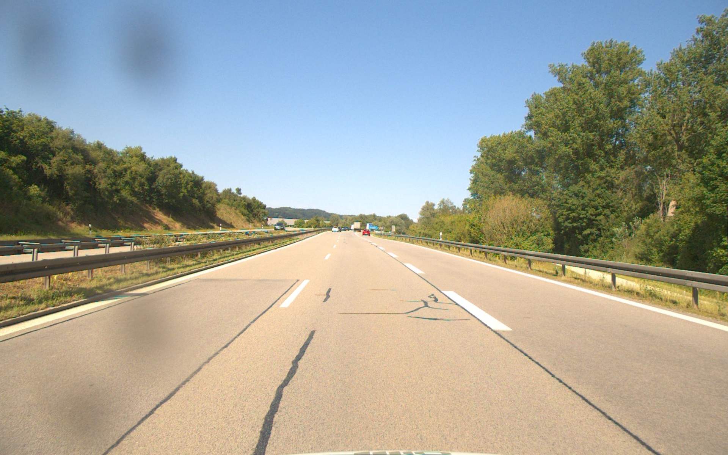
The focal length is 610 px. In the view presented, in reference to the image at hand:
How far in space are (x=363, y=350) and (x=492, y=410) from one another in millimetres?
2805

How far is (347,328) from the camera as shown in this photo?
9429 millimetres

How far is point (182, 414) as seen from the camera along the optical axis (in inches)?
197

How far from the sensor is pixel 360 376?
6369mm

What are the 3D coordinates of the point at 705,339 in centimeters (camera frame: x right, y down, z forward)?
(483, 159, 882)

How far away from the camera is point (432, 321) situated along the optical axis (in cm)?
1020

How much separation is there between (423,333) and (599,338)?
253 centimetres

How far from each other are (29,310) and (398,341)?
6.17 metres

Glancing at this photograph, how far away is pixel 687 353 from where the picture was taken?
7.75m

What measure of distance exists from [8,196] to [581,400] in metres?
51.4

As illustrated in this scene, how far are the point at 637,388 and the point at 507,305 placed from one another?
21.1 ft

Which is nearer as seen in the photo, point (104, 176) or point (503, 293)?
point (503, 293)

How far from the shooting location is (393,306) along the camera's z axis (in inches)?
476

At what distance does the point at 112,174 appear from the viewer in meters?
64.5

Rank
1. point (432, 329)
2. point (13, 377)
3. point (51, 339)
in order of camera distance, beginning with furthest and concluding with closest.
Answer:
point (432, 329)
point (51, 339)
point (13, 377)

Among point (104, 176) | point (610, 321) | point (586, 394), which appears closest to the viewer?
point (586, 394)

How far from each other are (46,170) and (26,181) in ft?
5.84

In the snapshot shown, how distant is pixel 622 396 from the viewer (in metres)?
5.66

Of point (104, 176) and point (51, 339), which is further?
point (104, 176)

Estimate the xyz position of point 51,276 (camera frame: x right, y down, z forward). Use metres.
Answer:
(-6.01, 0.95, 11.55)

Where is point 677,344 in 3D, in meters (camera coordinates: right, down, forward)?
(4.24, 1.59, 8.43)

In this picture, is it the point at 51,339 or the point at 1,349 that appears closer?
the point at 1,349

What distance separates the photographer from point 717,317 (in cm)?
1121
